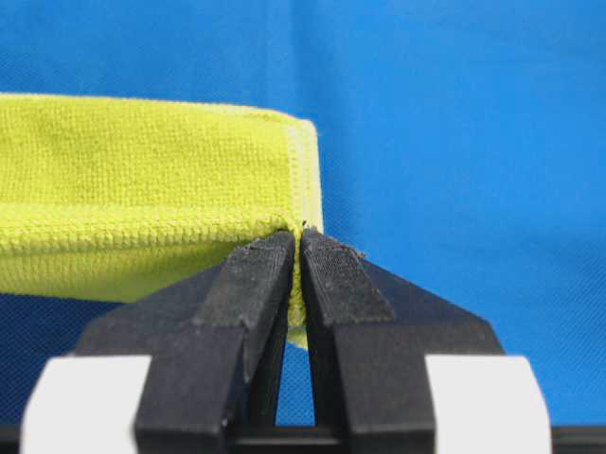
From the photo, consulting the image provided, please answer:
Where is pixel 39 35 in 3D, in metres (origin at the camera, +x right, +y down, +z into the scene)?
(-0.102, -0.076, 0.241)

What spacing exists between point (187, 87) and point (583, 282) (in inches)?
6.78

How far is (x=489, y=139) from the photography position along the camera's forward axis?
250 millimetres

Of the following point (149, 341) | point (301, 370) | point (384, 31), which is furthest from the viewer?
point (384, 31)

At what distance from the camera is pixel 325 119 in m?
0.243

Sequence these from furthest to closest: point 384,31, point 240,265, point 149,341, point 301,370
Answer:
point 384,31
point 301,370
point 240,265
point 149,341

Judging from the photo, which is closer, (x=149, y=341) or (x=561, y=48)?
(x=149, y=341)

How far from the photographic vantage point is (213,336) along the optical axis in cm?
7.9

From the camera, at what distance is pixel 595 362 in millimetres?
218

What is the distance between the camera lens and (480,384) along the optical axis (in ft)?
0.229

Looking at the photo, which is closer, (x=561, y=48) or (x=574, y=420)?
(x=574, y=420)

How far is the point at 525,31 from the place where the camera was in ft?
0.905

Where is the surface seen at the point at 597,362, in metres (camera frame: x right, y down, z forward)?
(0.111, 0.051, 0.218)

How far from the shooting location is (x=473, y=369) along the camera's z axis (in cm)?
7.2

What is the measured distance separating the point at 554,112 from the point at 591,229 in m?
0.055

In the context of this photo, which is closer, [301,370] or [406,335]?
[406,335]

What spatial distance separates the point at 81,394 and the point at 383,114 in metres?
0.200

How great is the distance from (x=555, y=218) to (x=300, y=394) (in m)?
0.124

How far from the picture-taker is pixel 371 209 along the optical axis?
230 millimetres

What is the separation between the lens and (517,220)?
0.778 feet

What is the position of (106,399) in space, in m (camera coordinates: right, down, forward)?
(-0.021, 0.020, 0.068)

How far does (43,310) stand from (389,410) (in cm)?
16.2

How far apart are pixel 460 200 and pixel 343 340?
0.564ft
